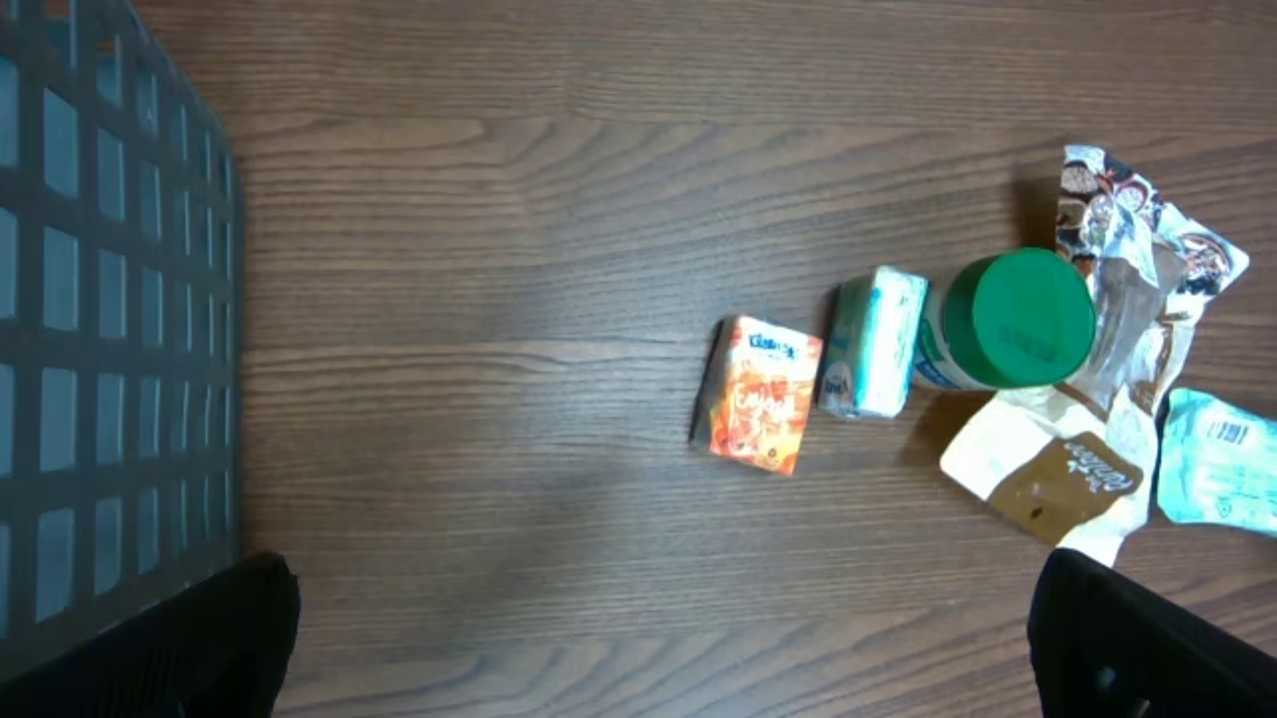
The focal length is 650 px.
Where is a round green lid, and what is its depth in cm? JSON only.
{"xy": [1018, 302], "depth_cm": 30.0}
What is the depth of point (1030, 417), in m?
0.335
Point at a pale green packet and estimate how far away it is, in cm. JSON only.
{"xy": [1218, 481], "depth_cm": 37.5}
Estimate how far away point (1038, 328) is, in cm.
30.0
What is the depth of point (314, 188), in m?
0.337
